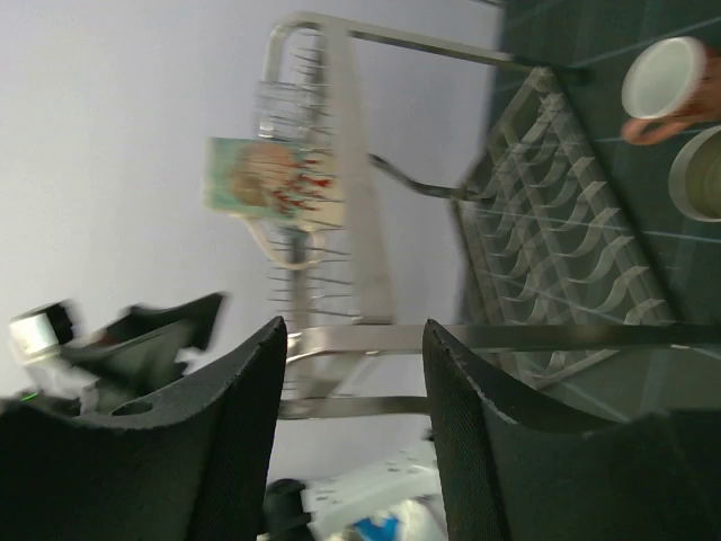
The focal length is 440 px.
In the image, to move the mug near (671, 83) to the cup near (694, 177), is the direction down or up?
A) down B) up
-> A)
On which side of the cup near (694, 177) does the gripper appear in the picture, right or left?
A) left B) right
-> A)
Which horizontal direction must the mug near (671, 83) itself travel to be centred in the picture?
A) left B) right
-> A)
